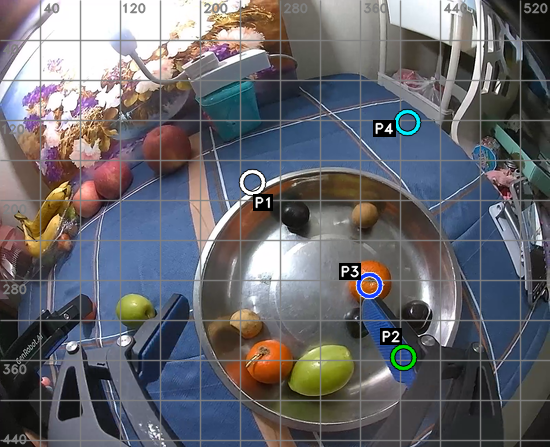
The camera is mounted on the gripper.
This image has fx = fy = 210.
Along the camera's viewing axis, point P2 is 6.1 cm out.
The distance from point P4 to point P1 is 28.6 cm.
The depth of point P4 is 26.8 cm.
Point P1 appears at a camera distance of 24.5 cm.
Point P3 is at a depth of 14.8 cm.
